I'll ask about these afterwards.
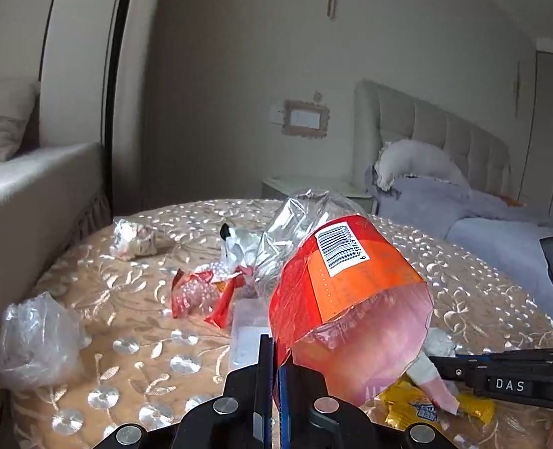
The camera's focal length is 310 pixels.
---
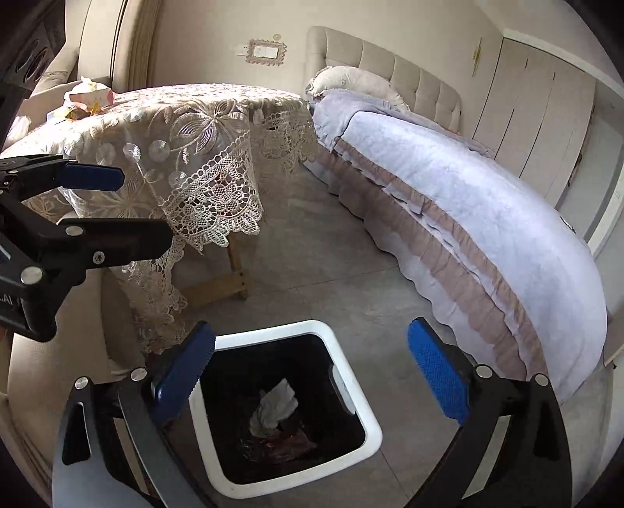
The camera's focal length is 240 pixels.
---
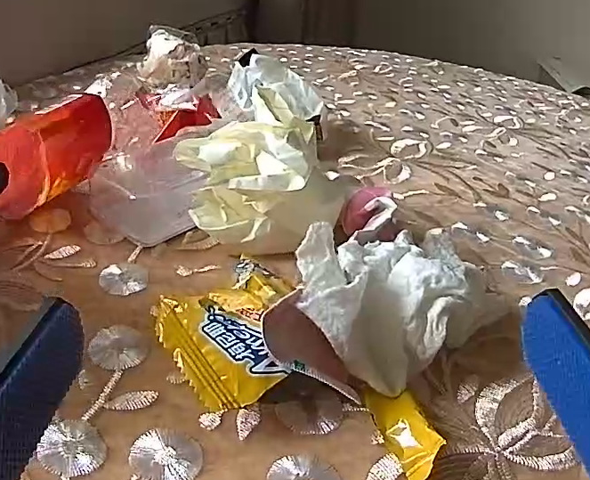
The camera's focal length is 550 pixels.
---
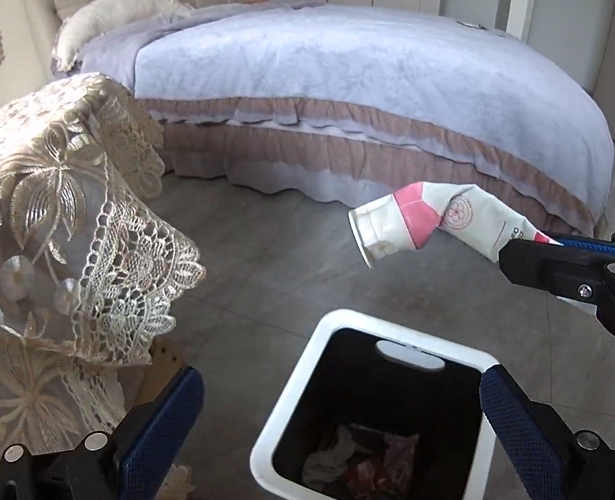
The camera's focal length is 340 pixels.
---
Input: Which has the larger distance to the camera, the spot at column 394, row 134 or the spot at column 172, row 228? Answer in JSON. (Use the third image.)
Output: {"estimate": "spot at column 394, row 134"}
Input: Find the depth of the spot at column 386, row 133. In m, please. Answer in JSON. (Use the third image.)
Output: {"estimate_m": 0.441}
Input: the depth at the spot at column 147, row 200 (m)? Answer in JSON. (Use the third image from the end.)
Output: {"estimate_m": 0.230}
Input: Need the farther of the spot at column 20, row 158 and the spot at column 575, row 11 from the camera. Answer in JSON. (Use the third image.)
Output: {"estimate": "spot at column 575, row 11"}
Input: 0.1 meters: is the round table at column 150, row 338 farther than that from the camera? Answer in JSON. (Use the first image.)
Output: {"estimate": true}
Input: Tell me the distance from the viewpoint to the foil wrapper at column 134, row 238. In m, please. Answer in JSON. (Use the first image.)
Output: {"estimate_m": 0.357}
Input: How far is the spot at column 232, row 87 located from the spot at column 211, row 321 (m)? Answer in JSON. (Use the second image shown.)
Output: {"estimate_m": 0.608}
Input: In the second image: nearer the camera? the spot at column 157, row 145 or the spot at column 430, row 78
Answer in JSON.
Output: {"estimate": "spot at column 157, row 145"}
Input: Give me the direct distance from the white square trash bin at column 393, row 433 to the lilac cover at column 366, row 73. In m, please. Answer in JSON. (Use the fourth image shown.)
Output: {"estimate_m": 0.710}
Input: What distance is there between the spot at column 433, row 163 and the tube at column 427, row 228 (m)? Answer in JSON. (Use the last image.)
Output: {"estimate_m": 0.675}
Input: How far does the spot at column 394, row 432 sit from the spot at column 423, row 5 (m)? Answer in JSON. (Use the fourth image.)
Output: {"estimate_m": 3.219}
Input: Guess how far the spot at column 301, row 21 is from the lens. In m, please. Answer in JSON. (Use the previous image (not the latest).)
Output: {"estimate_m": 1.021}
